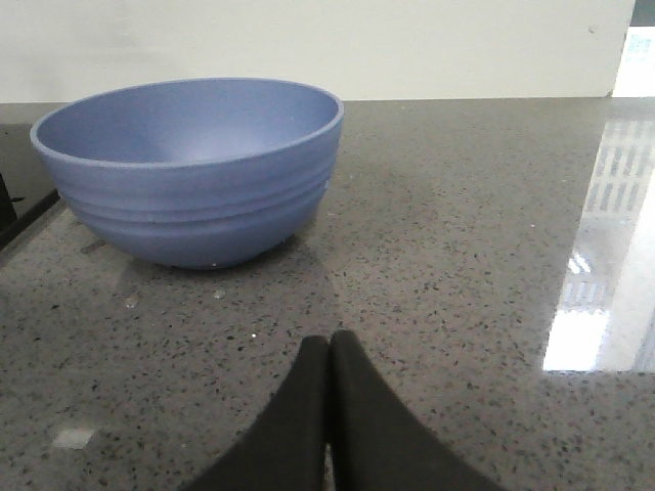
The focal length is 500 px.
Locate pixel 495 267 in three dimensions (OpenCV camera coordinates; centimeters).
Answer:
(8.5, 1.7, 25.9)

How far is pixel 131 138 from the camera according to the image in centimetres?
30.7

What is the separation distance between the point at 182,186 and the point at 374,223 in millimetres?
136

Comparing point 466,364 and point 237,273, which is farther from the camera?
point 237,273

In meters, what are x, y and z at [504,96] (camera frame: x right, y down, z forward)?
(0.195, -0.156, 0.570)

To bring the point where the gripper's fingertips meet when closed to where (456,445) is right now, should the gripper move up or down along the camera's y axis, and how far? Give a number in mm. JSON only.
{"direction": "down", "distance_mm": 38}

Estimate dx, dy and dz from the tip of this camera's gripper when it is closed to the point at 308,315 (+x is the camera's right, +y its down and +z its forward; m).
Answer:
(-0.011, 0.005, 0.109)

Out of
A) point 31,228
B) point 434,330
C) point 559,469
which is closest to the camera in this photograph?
point 559,469

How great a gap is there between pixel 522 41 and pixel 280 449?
0.568 meters

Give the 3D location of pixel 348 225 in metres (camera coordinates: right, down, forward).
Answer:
(0.010, -0.006, 0.300)

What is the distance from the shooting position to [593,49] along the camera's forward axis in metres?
0.545

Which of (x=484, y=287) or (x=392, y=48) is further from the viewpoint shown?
(x=392, y=48)

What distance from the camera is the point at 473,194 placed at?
1.105ft

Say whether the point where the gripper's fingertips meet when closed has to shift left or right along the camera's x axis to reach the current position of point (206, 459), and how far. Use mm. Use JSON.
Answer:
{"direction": "left", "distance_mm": 41}

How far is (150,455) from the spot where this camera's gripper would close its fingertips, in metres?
0.087

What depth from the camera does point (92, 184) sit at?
0.654 feet

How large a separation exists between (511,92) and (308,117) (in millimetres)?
361

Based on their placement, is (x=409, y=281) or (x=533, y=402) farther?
(x=409, y=281)

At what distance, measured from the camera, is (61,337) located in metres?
0.218

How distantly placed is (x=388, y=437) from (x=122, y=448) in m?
0.130

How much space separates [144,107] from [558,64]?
44.9 cm

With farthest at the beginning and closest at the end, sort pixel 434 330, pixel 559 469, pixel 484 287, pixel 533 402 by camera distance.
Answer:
1. pixel 484 287
2. pixel 434 330
3. pixel 533 402
4. pixel 559 469

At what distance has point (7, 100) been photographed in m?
0.565

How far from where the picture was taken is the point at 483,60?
1.808ft

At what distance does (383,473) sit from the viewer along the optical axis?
64 millimetres

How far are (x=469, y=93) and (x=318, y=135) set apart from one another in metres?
0.405

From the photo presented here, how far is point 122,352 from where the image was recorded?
0.684 feet
